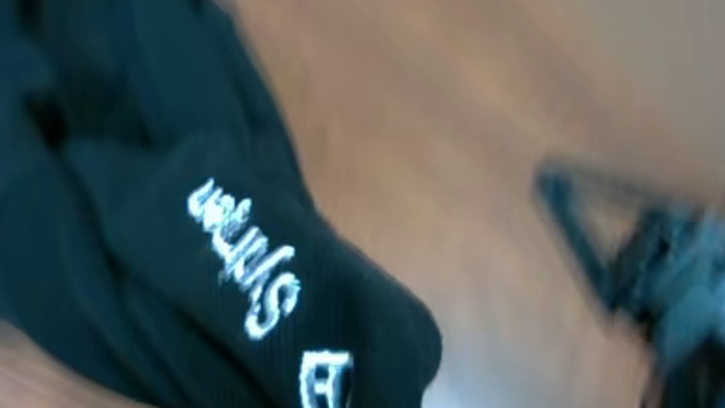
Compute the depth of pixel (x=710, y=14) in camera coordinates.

About 61 cm.

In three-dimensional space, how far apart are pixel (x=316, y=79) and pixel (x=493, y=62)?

About 20 cm.

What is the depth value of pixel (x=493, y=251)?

About 54 cm.

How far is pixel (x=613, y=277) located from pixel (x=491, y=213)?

About 27 cm.

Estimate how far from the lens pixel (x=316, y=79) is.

About 45 cm.

